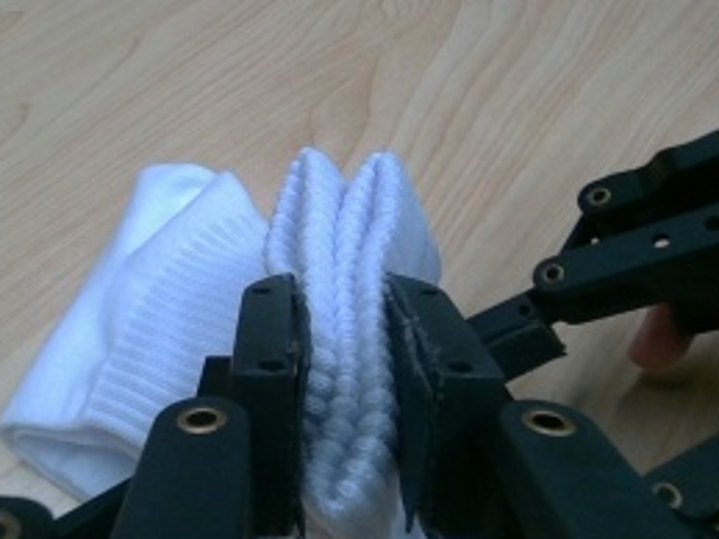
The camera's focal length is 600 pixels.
Input: need distance the spot at (x=481, y=426) to the white sock at (x=345, y=304)
Answer in centimetres.
Output: Somewhere around 4.1 centimeters.
Input: Which is nearer in depth, the spot at (x=620, y=56) or the white sock at (x=345, y=304)?
Output: The white sock at (x=345, y=304), by the look of it.
Input: How far does the camera sit from the spot at (x=476, y=206)? Answer in centimetres.
Output: I'd say 23.1 centimeters.
